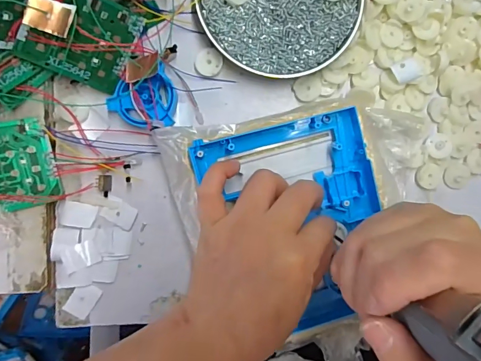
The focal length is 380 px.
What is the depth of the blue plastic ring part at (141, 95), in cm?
30.7
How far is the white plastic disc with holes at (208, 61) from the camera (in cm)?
32.3
